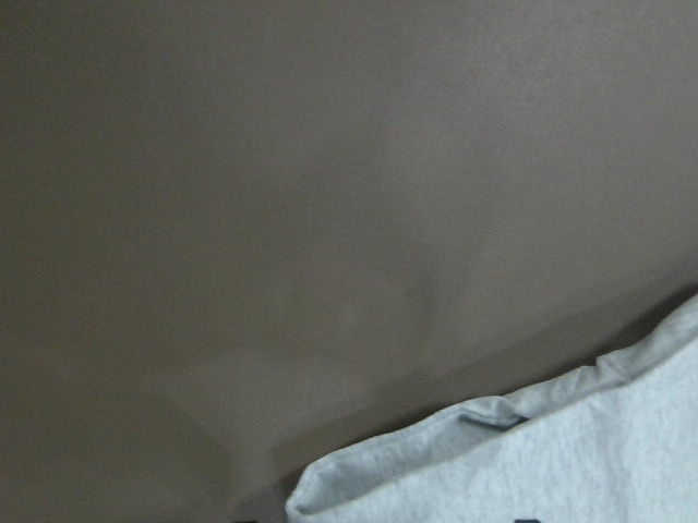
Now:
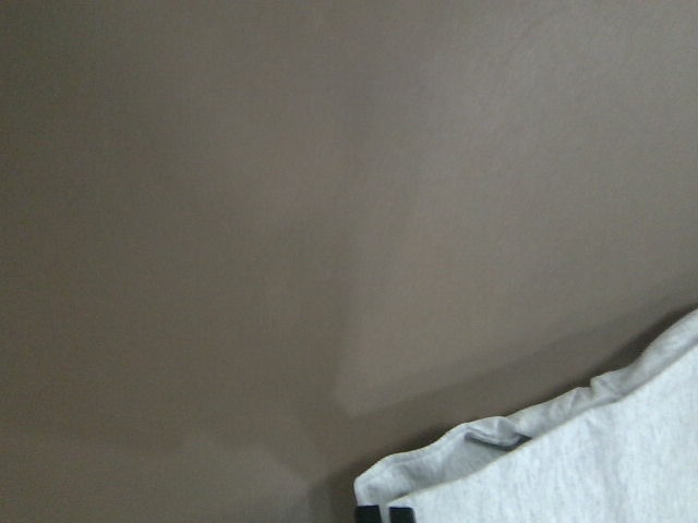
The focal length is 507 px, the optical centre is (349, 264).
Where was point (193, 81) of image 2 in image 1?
out of view
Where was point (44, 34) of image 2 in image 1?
out of view
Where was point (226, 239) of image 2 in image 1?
[254, 86]
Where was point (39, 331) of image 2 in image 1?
[43, 161]
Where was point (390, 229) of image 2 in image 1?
[431, 103]
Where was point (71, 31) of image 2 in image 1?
out of view
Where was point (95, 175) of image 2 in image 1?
out of view
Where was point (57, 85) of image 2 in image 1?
out of view
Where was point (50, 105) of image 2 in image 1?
out of view
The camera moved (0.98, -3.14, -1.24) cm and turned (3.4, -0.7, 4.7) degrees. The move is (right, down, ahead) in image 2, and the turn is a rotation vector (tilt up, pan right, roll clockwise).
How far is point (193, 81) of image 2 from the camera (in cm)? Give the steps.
Match in image 1: out of view, so can't triangulate
Depth by eye ≈ 15.3 cm
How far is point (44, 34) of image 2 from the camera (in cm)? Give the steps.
Match in image 1: out of view, so can't triangulate
Depth by eye ≈ 13.9 cm
